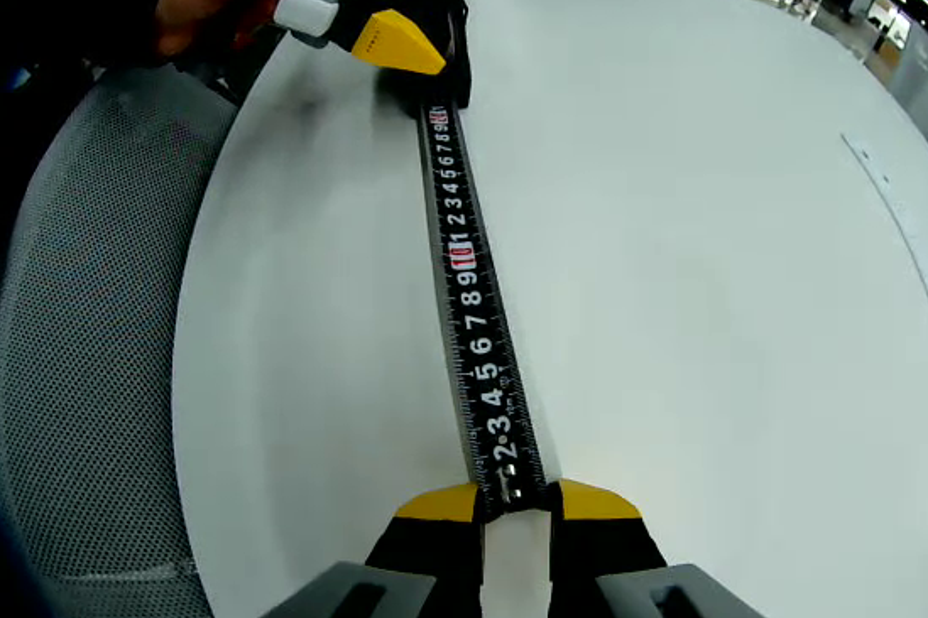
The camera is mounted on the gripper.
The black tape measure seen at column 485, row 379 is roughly 2 centimetres across.
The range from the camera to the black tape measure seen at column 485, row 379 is 12 centimetres.
